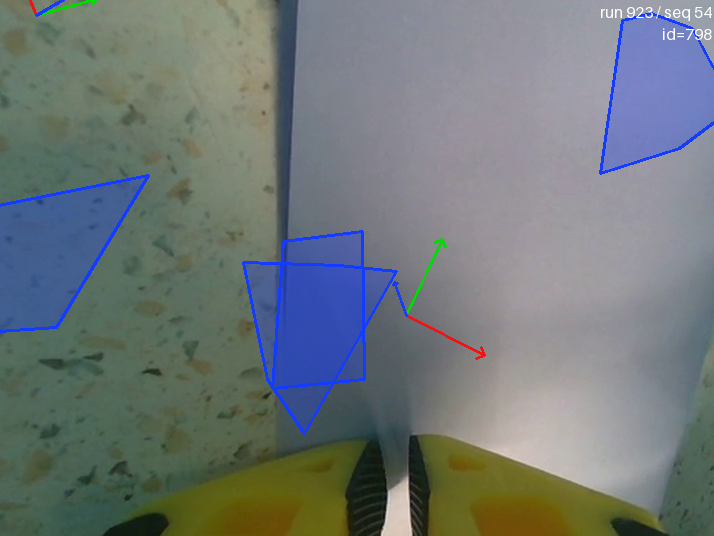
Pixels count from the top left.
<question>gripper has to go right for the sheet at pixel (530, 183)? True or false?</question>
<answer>true</answer>
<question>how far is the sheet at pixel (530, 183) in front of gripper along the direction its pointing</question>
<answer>~24 millimetres</answer>
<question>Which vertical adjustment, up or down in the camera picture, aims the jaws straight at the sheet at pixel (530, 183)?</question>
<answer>up</answer>
